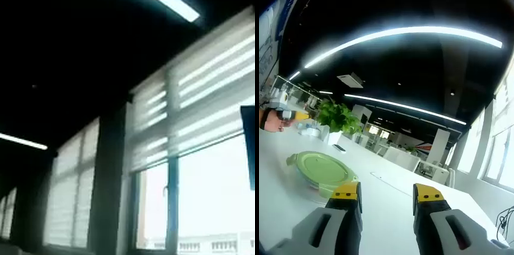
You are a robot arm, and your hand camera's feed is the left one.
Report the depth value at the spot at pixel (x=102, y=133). 10.5 ft
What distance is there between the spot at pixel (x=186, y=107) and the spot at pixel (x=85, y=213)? 5.9 ft
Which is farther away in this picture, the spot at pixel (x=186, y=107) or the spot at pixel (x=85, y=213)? The spot at pixel (x=85, y=213)
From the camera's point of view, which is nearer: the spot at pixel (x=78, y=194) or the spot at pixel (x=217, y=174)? The spot at pixel (x=217, y=174)
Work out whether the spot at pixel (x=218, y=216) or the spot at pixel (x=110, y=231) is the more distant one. The spot at pixel (x=110, y=231)
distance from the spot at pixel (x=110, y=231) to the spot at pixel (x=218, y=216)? 3.9 ft
